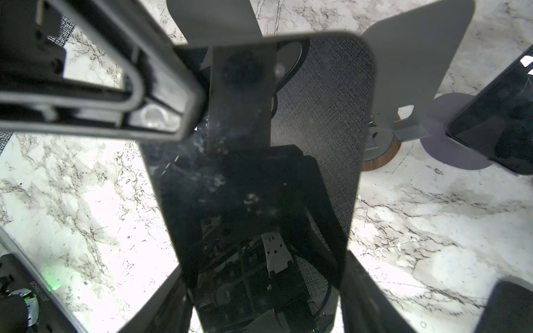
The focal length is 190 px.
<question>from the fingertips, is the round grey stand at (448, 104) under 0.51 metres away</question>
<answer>yes</answer>
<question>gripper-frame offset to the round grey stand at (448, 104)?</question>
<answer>0.228 metres to the right, 0.042 metres up, 0.160 metres forward</answer>
